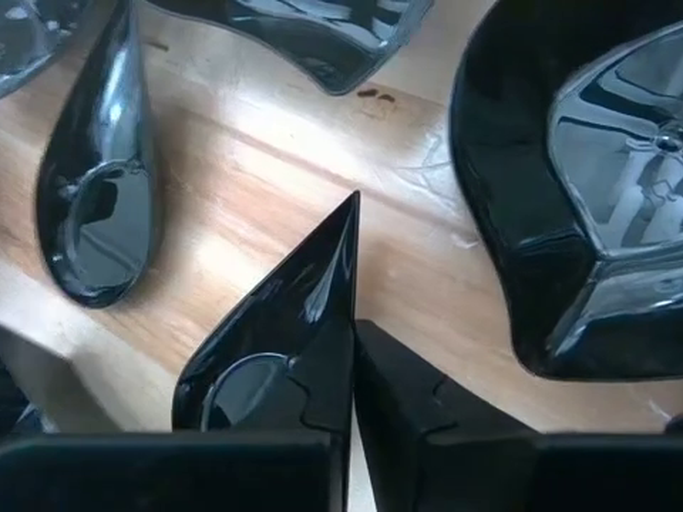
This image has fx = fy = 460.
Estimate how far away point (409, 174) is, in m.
0.120
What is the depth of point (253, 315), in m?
0.119
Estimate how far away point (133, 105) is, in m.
0.132
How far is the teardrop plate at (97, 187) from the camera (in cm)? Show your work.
Real span ~ 8.0 cm
Edges: (96, 43), (96, 307)
Span in the image = 307 - 43 = 264 px
Distance from the camera = focal length * real span / span in the image = 460 * 8.0 / 264 = 13.9 cm
